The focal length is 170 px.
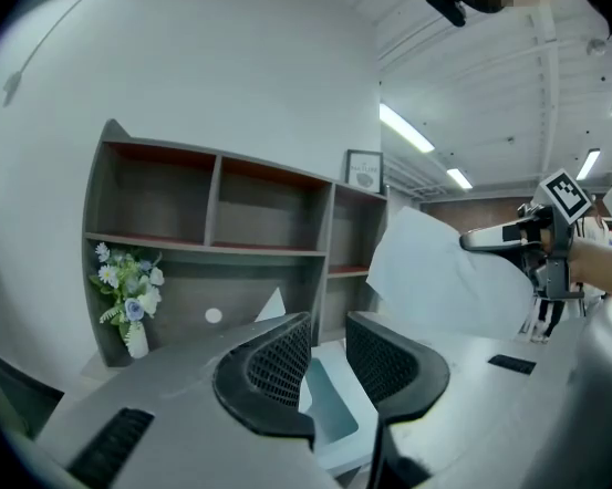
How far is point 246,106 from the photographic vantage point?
0.442m

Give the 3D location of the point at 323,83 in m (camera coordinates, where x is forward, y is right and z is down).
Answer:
(0.540, 0.059, -0.699)

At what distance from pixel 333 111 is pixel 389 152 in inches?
114.56

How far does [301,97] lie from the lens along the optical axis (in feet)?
1.680

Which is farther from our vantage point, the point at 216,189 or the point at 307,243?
the point at 307,243

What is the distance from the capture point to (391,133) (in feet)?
7.097

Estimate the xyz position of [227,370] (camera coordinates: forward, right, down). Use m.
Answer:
(0.052, -0.029, 0.046)

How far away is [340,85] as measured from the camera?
1.887ft

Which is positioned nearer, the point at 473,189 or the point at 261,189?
the point at 261,189

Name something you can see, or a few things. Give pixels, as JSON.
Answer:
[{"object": "folder", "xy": [330, 408]}]

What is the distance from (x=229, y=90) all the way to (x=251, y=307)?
2.379ft

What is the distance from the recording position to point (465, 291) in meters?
0.153

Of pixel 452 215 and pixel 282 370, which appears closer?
pixel 282 370

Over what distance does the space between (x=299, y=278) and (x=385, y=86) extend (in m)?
2.318

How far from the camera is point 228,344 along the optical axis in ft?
0.228

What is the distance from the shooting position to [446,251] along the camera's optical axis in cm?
18.0

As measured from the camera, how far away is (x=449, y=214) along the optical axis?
3751 millimetres

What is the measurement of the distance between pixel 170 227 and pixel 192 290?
188mm
